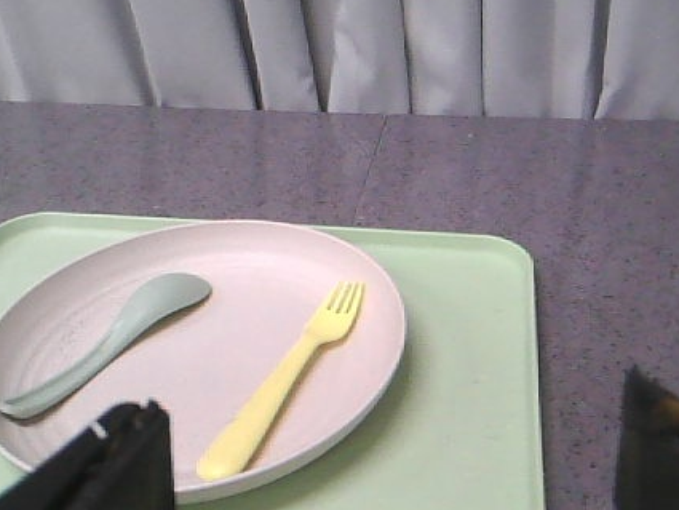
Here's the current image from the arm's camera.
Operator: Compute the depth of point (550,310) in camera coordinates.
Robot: Roughly 18.8 inches.
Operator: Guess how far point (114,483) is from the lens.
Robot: I'd estimate 3.8 inches.
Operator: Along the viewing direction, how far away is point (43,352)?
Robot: Its depth is about 17.9 inches.
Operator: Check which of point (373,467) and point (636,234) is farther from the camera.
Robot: The more distant is point (636,234).
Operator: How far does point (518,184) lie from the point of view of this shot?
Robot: The camera is 24.4 inches from point (518,184).
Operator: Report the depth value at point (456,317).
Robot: 18.6 inches or so.
